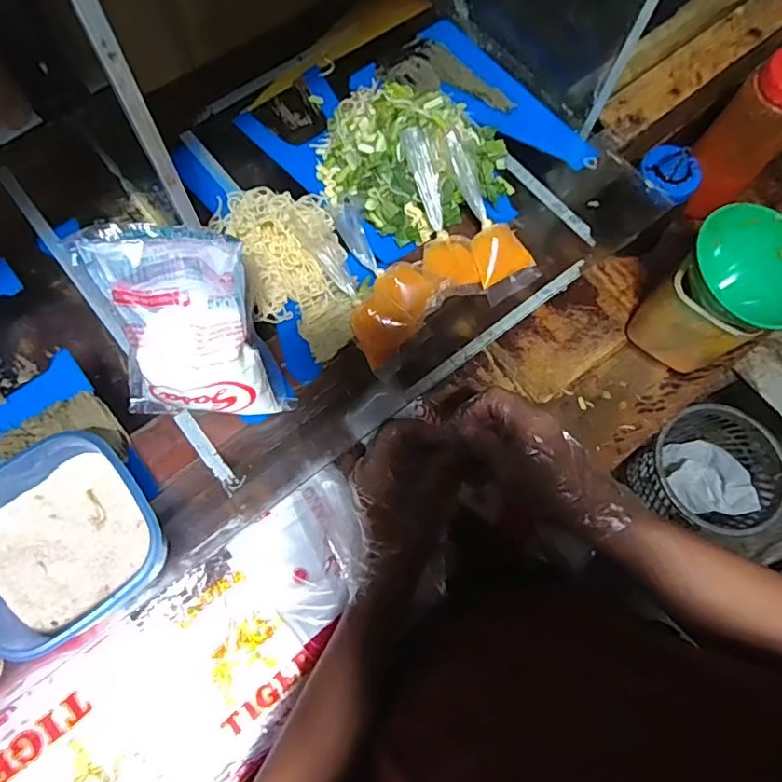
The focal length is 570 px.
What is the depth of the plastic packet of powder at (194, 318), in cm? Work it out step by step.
Endpoints: (65, 240), (293, 404)
True span: about 18.8 cm
Span in pixels = sqrt((293 - 65)^2 + (404 - 240)^2) = 281 px
Depth = focal length * true span / span in pixels = 570 * 18.8 / 281 = 38.1 cm
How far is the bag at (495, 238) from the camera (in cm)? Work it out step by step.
Endpoints: (446, 136), (515, 275)
True span: about 12.9 cm
Span in pixels = sqrt((515 - 446)^2 + (275 - 136)^2) = 155 px
Depth = focal length * true span / span in pixels = 570 * 12.9 / 155 = 47.4 cm
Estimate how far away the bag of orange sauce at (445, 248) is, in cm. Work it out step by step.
Endpoints: (406, 127), (455, 288)
True span: about 13.7 cm
Span in pixels = sqrt((455 - 406)^2 + (288 - 127)^2) = 168 px
Depth = focal length * true span / span in pixels = 570 * 13.7 / 168 = 46.5 cm
